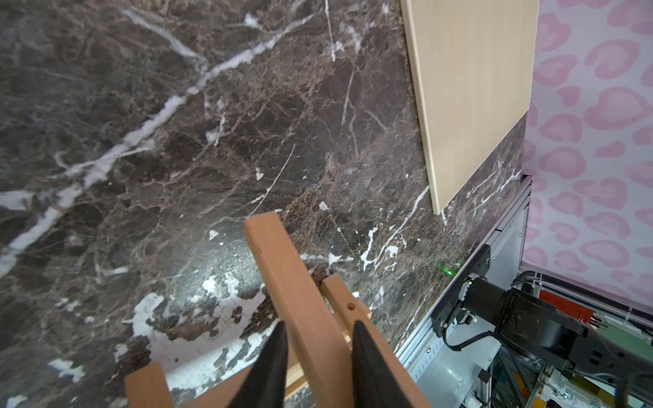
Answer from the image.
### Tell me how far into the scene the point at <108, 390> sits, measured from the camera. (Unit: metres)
0.148

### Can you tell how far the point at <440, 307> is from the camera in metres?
0.415

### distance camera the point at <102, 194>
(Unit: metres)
0.122

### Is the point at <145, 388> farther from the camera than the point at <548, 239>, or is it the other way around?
point at <548, 239>

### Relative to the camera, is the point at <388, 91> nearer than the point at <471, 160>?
Yes

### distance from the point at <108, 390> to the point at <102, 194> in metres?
0.123

